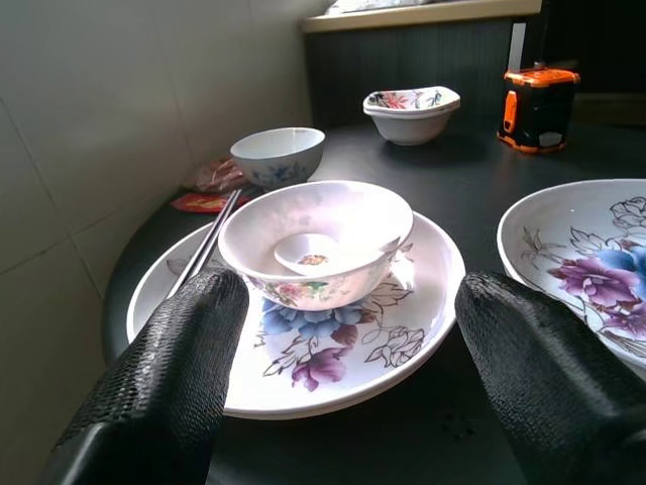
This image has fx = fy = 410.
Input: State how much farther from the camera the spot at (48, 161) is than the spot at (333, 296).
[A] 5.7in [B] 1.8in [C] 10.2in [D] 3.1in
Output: [A] 5.7in
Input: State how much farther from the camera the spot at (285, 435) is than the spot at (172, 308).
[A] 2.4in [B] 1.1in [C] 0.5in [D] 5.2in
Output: [D] 5.2in
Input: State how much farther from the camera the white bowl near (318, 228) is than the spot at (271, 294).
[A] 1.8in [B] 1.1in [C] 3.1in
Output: [C] 3.1in
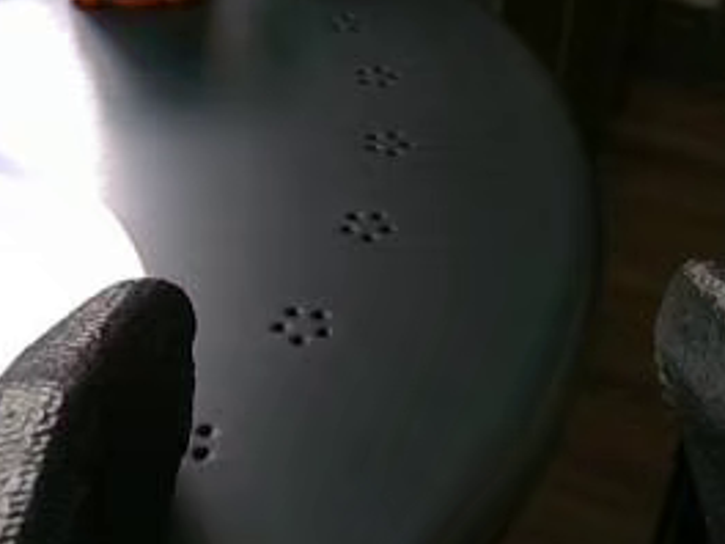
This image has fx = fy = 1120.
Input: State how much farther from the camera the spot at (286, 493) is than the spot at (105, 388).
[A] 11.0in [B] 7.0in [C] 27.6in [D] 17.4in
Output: [B] 7.0in
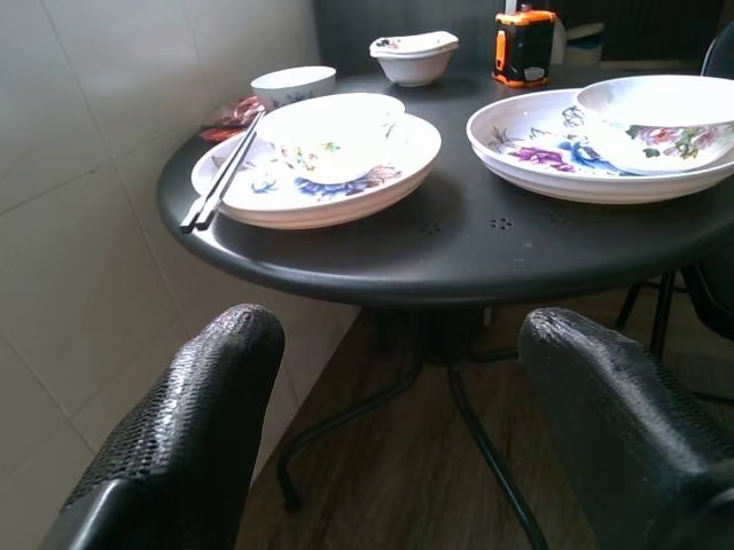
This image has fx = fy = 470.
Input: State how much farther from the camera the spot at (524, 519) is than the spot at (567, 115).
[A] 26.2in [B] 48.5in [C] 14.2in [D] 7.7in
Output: [D] 7.7in
